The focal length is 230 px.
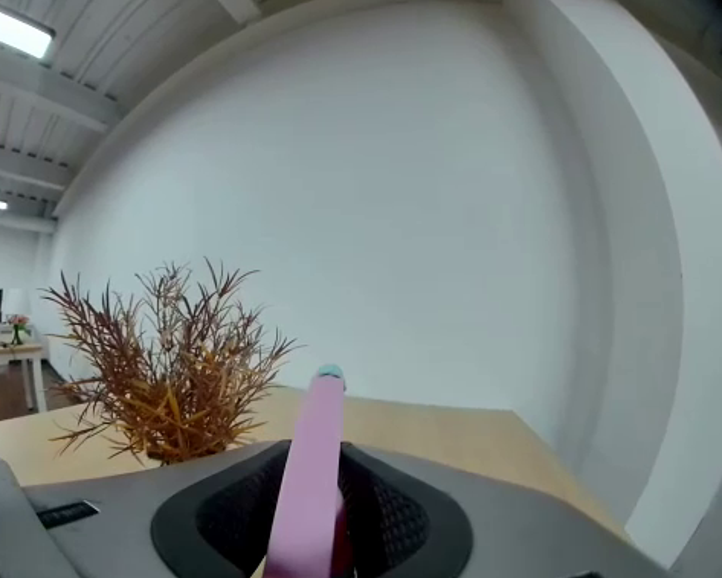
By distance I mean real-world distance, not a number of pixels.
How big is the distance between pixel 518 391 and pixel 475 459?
0.33 metres

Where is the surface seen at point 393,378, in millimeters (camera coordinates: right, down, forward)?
(96, 251, 622)

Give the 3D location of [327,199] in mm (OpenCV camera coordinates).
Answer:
(-93, -268, 668)

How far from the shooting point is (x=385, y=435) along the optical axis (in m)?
0.42

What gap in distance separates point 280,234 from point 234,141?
1.378ft

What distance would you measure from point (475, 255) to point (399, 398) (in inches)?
17.80

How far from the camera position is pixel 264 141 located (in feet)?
2.25

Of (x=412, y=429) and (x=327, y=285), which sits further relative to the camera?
(x=327, y=285)

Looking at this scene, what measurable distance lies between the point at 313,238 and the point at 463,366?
55.5 cm

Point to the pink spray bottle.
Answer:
(301,505)

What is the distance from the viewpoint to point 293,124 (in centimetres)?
68.8

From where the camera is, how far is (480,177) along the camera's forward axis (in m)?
0.65

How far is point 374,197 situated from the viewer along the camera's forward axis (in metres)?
0.66

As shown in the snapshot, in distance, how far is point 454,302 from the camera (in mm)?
626

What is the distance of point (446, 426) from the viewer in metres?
0.47

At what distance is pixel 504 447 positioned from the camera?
0.37 metres

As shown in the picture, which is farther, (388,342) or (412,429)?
(388,342)
